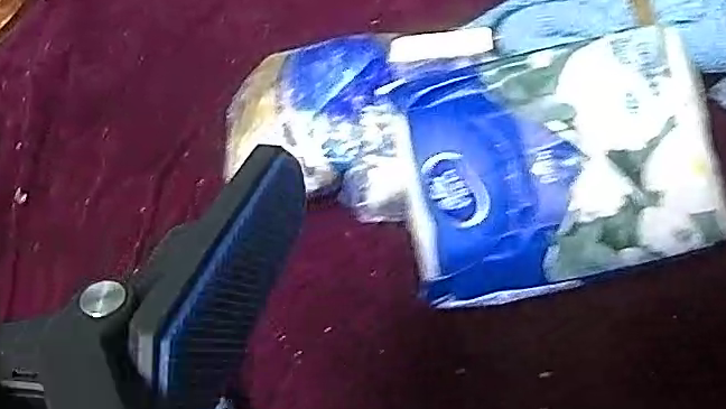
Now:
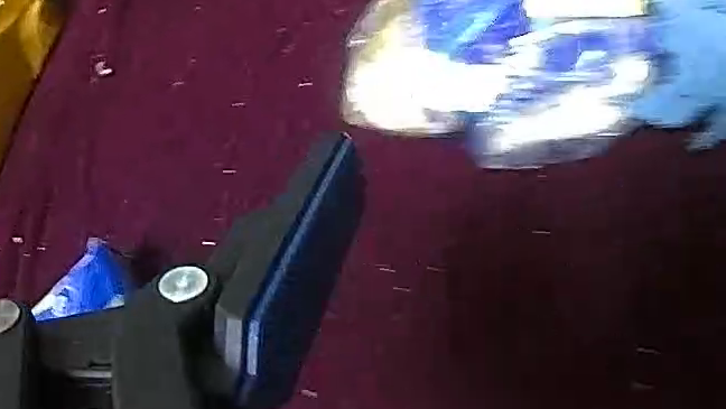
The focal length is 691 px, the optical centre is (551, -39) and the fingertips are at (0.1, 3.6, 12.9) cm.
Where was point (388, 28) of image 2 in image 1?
[263, 98]
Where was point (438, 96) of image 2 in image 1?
[312, 152]
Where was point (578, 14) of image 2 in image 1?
[434, 58]
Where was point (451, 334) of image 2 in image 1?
[355, 395]
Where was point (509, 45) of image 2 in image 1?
[374, 95]
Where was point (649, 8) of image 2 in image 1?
[497, 43]
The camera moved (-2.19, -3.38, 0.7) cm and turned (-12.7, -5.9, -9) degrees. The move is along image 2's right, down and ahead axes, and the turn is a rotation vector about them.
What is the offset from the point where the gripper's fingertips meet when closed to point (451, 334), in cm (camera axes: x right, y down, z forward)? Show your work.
Match in image 1: (355, 395)
Lens distortion: too large to triangulate
Depth by eye ~ 16.6 cm
Right of the camera ~ -2.7 cm
Down from the camera ~ 10.1 cm
Offset = (right, down, depth) - fingertips = (-2.7, 10.1, 16.6) - (0.1, 3.6, 12.9) = (-2.8, 6.5, 3.7) cm
Is that point where the fingertips would close? no
